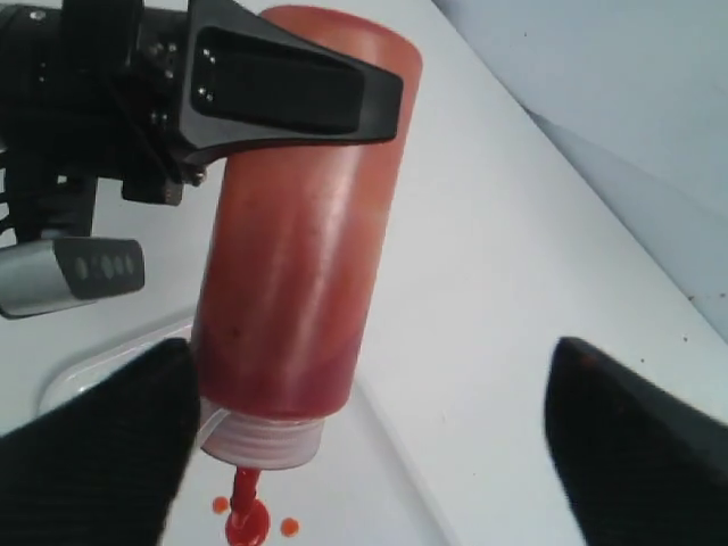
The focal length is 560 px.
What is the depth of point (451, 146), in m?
0.550
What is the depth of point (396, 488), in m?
0.373
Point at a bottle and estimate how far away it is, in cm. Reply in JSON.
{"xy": [302, 209], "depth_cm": 19.8}
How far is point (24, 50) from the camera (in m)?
0.196
